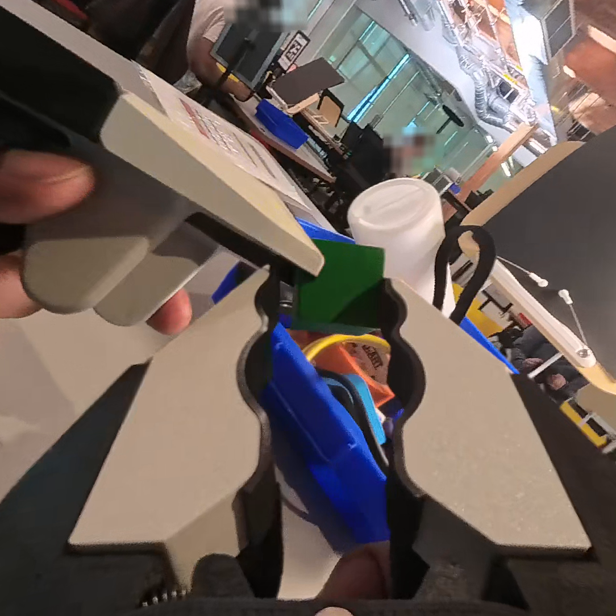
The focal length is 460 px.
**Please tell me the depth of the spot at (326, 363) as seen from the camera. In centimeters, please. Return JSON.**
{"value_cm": 35.9}

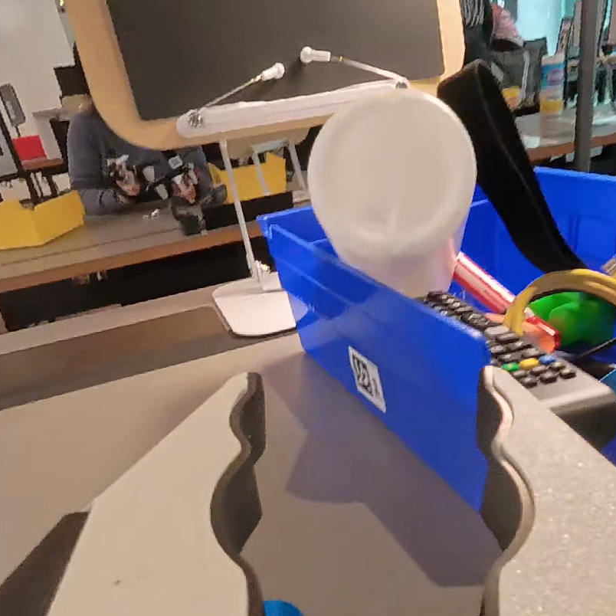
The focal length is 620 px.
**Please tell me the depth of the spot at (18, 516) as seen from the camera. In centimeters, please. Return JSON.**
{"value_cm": 34.1}

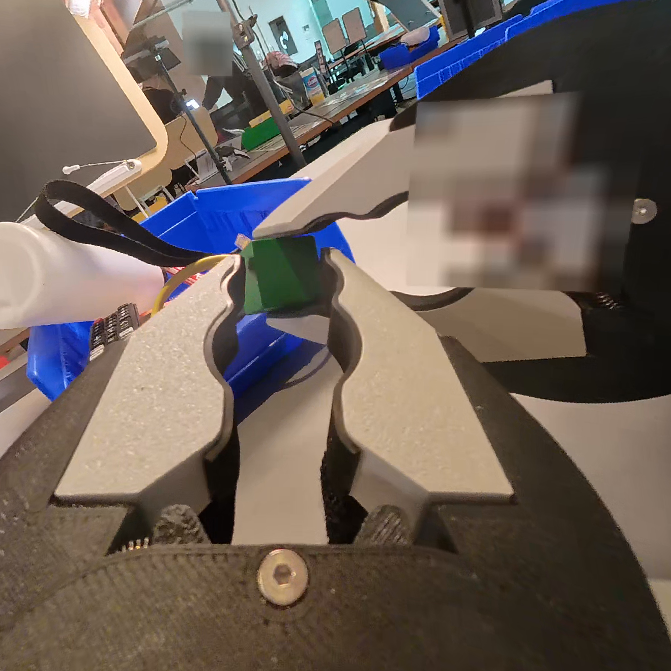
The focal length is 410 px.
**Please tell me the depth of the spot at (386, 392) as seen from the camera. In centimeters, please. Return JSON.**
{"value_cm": 8.4}

